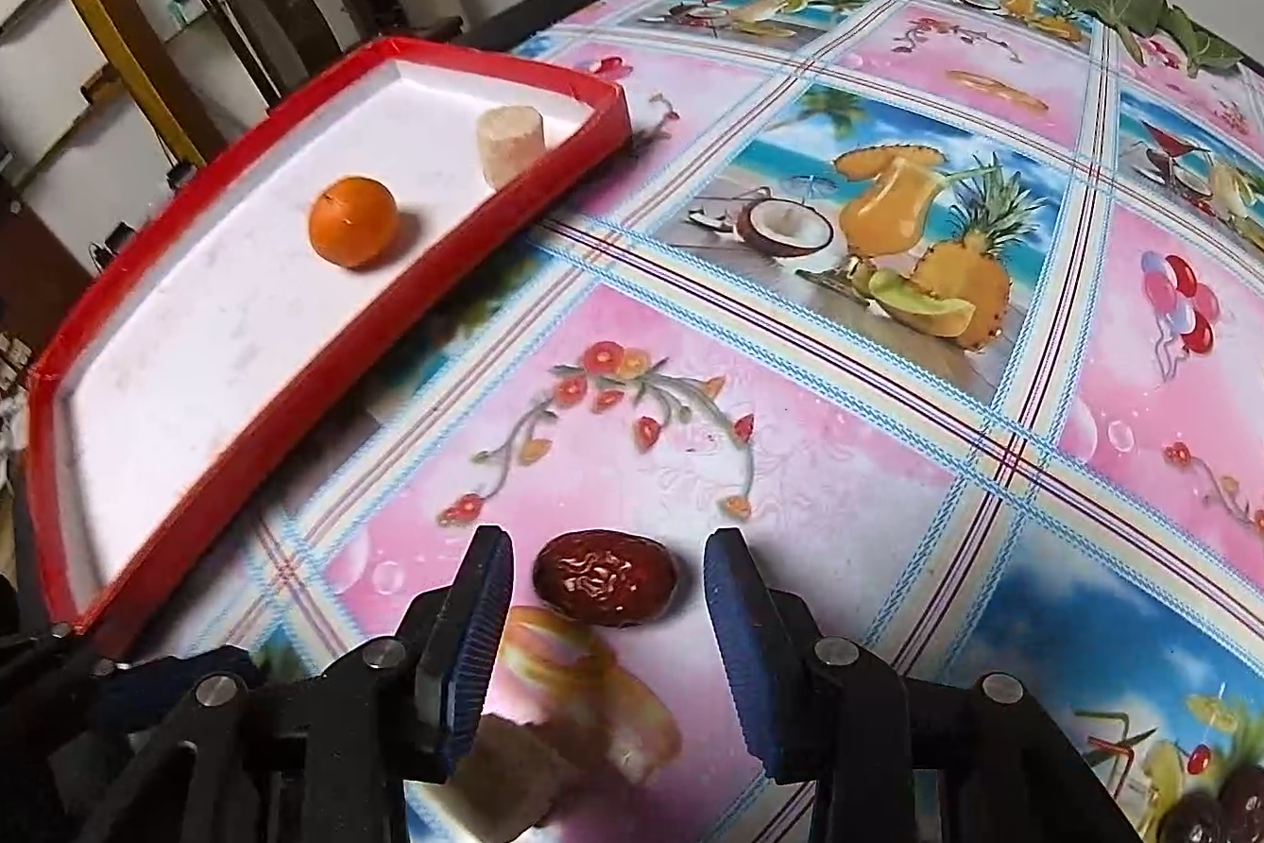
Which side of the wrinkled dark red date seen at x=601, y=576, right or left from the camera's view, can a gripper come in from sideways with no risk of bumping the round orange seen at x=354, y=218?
right
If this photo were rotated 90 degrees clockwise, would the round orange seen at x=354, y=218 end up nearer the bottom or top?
top
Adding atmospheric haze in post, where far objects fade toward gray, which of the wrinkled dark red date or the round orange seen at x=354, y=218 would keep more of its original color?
the wrinkled dark red date
